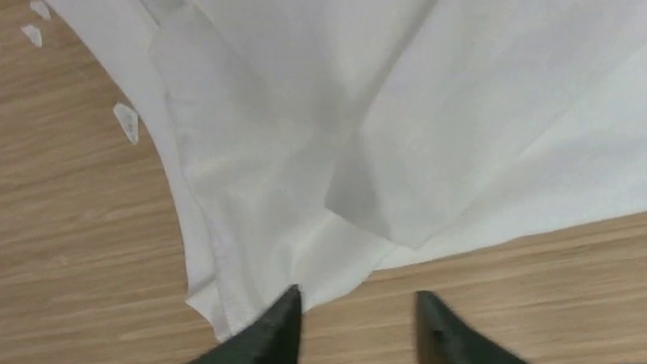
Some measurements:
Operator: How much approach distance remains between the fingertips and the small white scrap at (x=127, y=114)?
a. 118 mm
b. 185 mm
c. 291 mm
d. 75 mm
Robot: d.
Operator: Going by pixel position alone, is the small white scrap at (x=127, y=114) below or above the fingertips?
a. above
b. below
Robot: a.
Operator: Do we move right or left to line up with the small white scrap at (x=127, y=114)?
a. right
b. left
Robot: b.
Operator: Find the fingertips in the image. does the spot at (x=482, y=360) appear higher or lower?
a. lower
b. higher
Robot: a.
